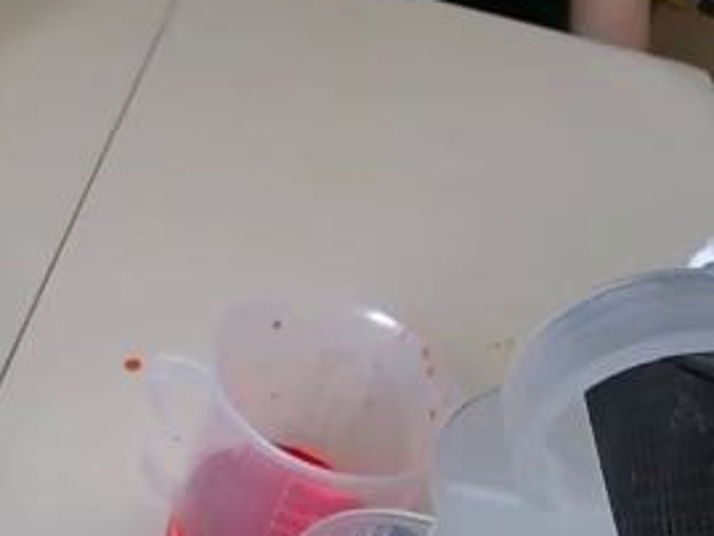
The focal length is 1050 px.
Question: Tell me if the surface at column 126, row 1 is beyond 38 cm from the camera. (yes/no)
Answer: Yes

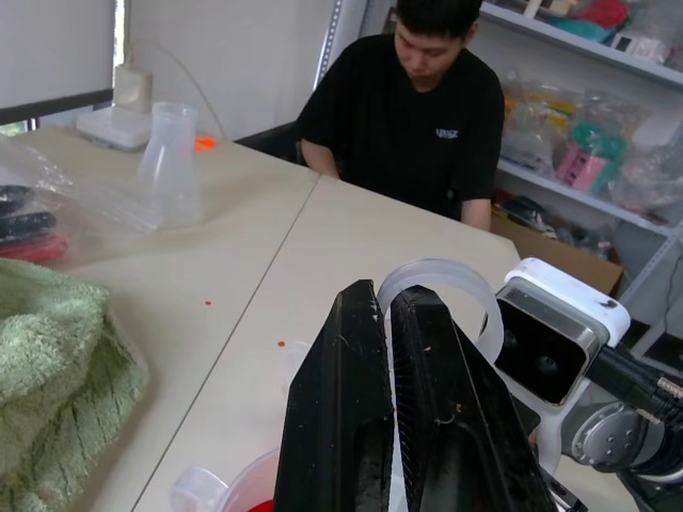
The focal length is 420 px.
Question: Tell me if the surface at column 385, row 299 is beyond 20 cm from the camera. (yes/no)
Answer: No

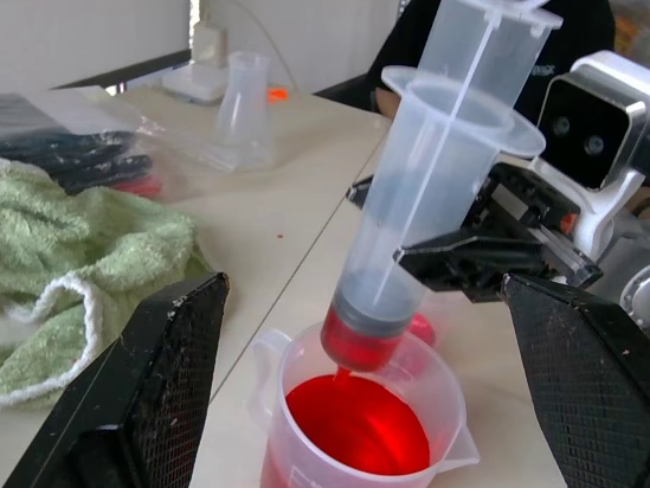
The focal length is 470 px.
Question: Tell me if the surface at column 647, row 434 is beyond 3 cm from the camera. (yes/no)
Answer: Yes

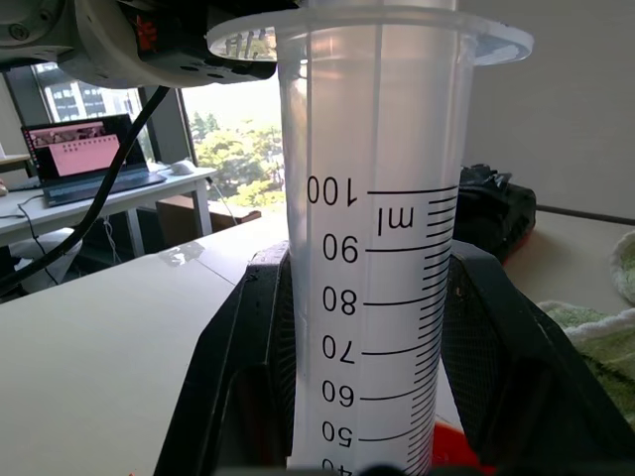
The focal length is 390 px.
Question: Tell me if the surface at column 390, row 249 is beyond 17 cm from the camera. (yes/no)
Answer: No

